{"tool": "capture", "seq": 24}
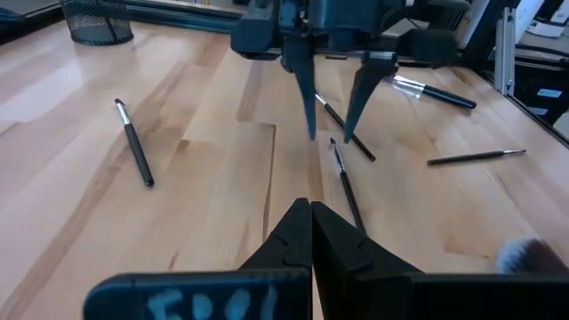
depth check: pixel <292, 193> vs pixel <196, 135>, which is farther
Pixel <196, 135> sits farther back.
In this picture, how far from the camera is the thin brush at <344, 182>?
The camera is 9.7 inches from the thin brush at <344, 182>.
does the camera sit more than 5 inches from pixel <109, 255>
yes
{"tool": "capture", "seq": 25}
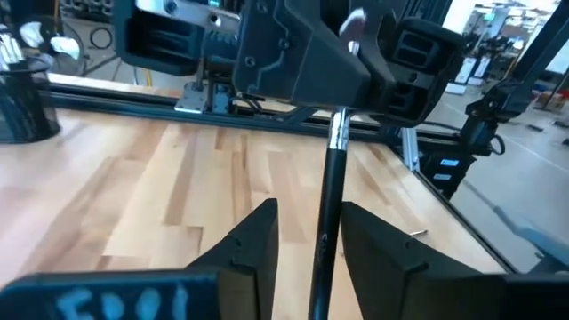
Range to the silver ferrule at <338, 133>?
Somewhere near 4.2 inches.
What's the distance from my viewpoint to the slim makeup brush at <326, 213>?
4.1 inches.
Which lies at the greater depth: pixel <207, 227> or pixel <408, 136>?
That's pixel <408, 136>.
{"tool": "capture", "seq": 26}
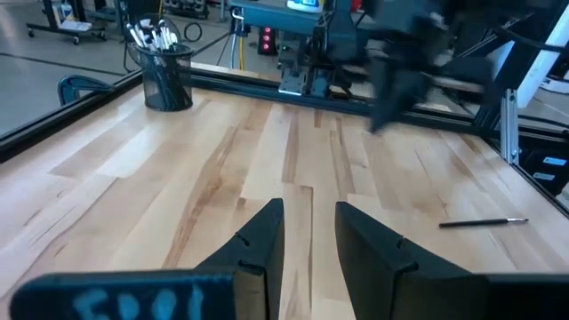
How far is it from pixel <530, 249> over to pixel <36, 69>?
I'd say 137.9 inches.
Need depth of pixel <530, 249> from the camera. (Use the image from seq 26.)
That's 13.0 inches.
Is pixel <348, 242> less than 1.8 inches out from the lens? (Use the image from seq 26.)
no
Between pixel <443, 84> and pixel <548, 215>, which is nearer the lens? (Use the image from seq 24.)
It's pixel <548, 215>.
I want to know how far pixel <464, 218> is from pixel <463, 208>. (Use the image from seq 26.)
Approximately 0.9 inches.
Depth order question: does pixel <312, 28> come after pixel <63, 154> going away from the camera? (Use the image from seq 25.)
no
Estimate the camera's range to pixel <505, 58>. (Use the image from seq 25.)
Estimated at 172.0 inches.
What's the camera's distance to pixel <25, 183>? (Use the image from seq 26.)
Close to 11.9 inches.
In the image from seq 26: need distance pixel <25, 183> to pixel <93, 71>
About 117.7 inches.
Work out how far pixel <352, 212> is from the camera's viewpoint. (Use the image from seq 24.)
Somewhere near 8.8 inches.
